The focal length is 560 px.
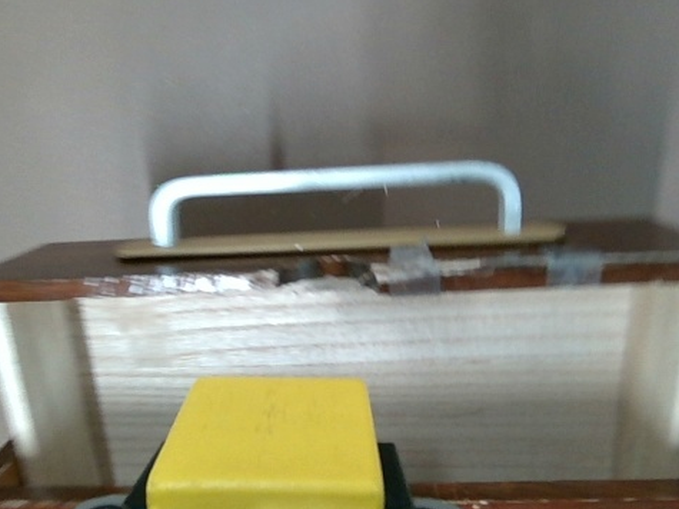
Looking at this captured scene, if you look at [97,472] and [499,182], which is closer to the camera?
[499,182]

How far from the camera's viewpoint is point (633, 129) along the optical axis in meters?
0.380

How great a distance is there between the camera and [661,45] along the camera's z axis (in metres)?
0.365

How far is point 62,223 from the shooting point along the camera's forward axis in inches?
16.43

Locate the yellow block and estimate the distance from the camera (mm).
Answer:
(266,499), 111 mm

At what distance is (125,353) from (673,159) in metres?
0.378

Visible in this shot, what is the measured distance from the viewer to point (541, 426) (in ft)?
1.034

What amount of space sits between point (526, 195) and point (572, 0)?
126 millimetres

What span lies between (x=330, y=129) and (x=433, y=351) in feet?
0.569

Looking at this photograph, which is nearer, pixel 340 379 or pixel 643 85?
pixel 340 379

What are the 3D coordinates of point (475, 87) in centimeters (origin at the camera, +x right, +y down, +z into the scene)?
(9.1, -11.2, 37.7)

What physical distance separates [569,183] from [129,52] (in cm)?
31.9

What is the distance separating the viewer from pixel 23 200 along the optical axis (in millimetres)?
413

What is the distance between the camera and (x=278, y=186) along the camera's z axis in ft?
0.814

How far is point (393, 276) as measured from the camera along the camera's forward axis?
0.222 meters

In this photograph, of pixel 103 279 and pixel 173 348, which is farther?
pixel 173 348

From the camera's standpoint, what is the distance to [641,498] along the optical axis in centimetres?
23.1

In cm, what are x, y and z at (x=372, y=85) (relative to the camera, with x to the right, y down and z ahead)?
(2.2, -11.5, 37.9)

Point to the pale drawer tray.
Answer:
(359, 371)
